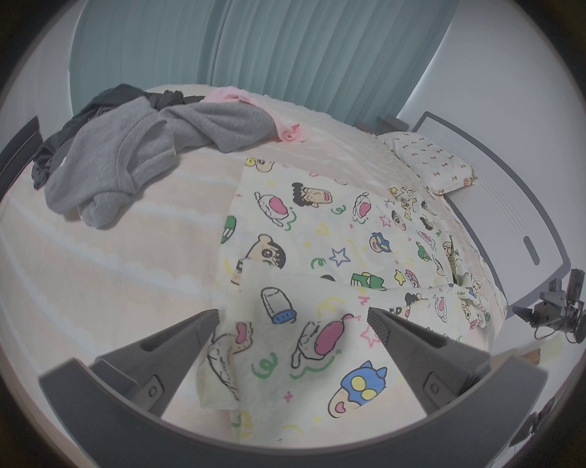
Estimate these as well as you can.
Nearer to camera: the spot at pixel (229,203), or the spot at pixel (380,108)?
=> spot at pixel (229,203)
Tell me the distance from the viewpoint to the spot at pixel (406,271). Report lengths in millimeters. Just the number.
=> 216
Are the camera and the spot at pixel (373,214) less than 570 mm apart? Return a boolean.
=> True
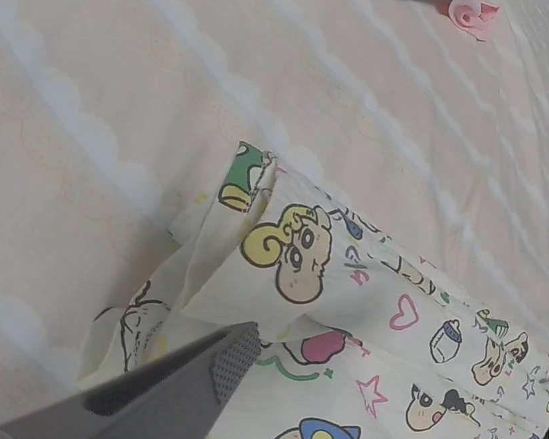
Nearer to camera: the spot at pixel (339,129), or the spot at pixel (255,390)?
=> spot at pixel (255,390)
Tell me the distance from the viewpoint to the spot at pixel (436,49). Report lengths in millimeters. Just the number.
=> 298
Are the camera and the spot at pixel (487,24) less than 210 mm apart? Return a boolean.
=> False
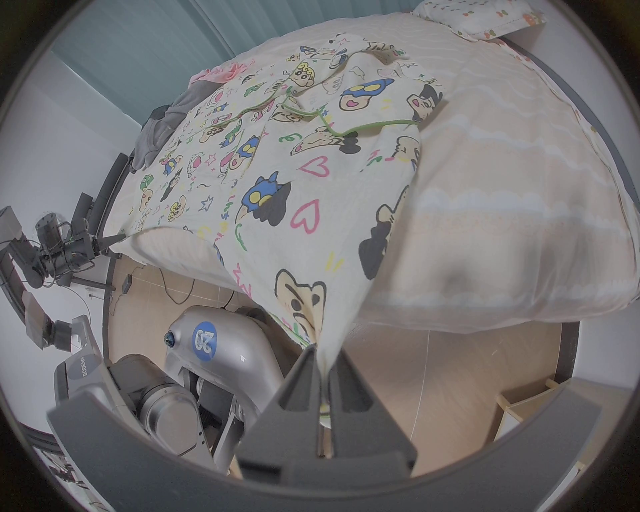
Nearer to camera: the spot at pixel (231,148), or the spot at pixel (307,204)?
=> spot at pixel (307,204)
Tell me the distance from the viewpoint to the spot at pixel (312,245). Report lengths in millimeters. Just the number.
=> 99
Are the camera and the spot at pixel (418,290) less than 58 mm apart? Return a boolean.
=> False
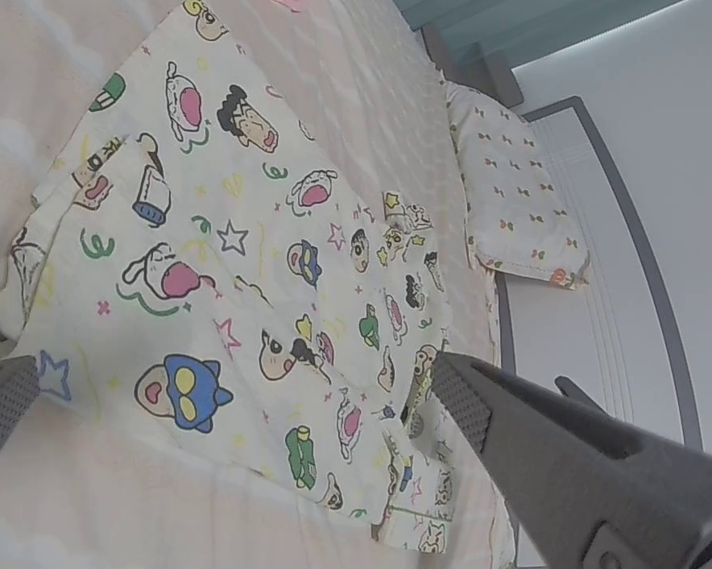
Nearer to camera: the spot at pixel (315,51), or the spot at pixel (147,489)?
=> spot at pixel (147,489)
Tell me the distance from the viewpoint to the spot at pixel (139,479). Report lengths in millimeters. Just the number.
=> 197
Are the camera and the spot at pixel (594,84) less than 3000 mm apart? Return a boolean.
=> True
